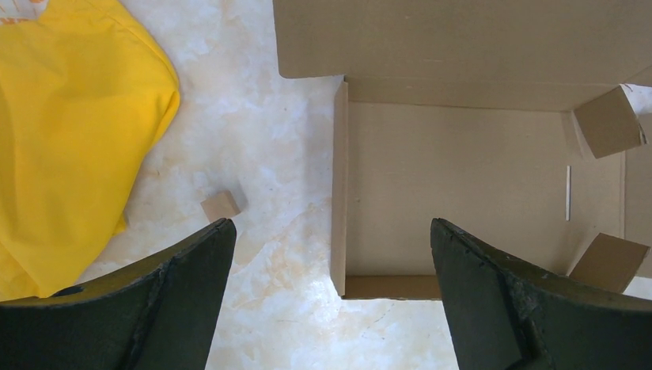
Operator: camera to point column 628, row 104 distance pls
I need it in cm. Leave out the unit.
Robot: 29.8
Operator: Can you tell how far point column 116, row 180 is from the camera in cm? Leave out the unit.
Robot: 28.5
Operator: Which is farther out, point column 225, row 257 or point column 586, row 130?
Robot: point column 586, row 130
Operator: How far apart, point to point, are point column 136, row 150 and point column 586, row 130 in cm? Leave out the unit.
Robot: 44.2
